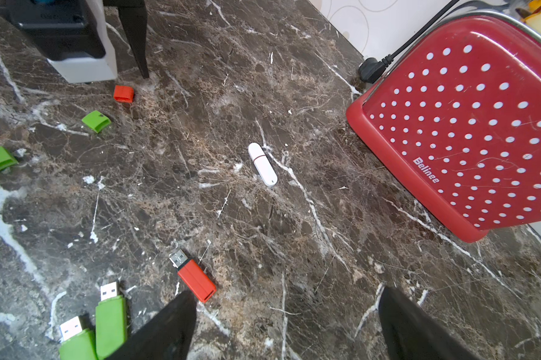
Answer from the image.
Q: Going straight to the red usb drive @ (193,276) from the toaster @ (473,127), does the wrist move toward the image's left or right side?
A. right B. left
A: B. left
Q: Turned upside down, would this picture show the red usb drive @ (193,276) on the gripper's left?
A. yes B. no
A: B. no
Q: Suppose the toaster @ (473,127) stays put and the gripper edges right from the camera's view. Does the gap between them shrink?
A. yes B. no
A: A. yes
Q: Ranked by vertical place in the image, with rank 1 nearest the top edge, which of the white capped drive @ (263,164) or the red usb drive @ (193,276) has the lower-numbered rank?
A. the white capped drive B. the red usb drive
A: A. the white capped drive
Q: Moving your eyes upward from the bottom of the picture, which do you hit first: the red usb drive @ (193,276) or the white capped drive @ (263,164)?
A. the white capped drive B. the red usb drive
A: B. the red usb drive
